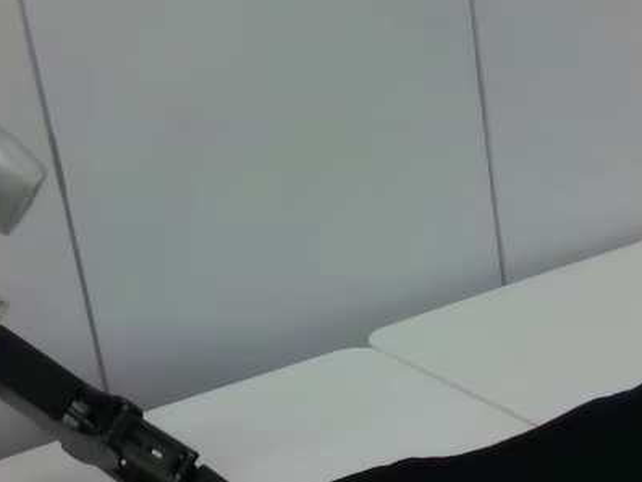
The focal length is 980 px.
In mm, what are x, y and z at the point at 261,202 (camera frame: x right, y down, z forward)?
(-52, -33, 853)

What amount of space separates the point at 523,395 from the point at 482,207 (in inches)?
10.90

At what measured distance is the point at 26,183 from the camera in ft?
1.729

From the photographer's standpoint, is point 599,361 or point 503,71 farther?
point 503,71

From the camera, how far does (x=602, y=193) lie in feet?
3.265

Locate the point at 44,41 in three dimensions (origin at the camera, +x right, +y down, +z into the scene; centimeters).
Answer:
(-21.6, -15.6, 75.4)

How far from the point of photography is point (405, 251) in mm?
919

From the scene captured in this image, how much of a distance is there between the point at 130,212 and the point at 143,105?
0.294ft

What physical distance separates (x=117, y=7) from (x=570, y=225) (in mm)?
494

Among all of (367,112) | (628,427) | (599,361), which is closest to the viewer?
(628,427)

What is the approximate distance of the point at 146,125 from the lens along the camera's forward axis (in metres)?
0.800

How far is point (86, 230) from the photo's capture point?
0.800m

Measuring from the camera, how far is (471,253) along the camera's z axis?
37.34 inches

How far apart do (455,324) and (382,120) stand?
0.192 m

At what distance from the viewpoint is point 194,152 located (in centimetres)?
82.1

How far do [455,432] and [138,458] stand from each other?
0.232 m

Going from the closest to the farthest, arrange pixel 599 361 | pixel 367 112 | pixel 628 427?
pixel 628 427
pixel 599 361
pixel 367 112

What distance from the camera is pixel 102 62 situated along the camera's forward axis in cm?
77.5

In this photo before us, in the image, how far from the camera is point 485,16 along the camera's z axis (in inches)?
35.46

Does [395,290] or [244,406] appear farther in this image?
[395,290]

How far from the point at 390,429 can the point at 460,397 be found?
2.53 inches

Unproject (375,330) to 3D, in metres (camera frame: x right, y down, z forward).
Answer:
(0.048, 0.079, 0.871)
